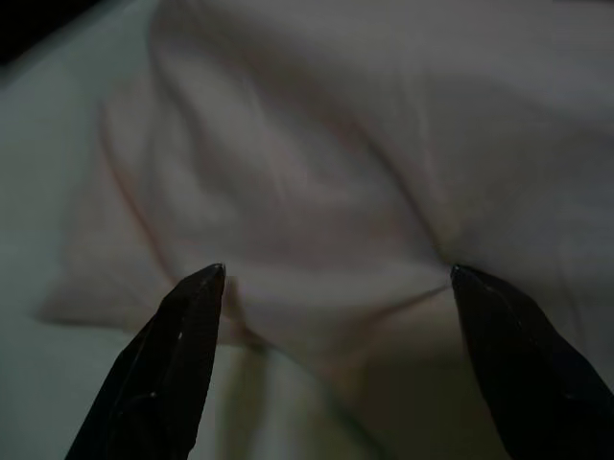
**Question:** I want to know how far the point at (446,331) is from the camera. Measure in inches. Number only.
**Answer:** 4.2

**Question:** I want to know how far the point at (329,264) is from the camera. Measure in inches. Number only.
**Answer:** 4.6

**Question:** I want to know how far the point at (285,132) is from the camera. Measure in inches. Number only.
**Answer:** 4.5

